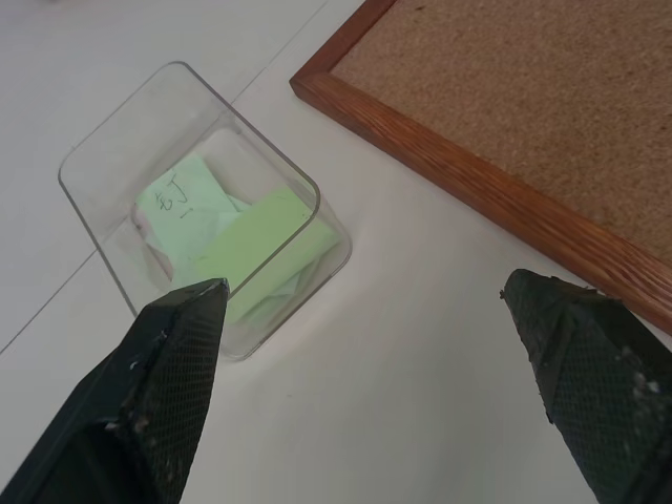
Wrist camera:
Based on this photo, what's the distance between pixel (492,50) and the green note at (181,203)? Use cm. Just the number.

19.8

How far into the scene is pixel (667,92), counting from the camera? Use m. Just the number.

0.187

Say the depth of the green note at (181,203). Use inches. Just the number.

9.7

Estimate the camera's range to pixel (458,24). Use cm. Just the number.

23.9

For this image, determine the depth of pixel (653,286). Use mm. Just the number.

160

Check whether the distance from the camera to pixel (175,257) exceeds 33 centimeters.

No

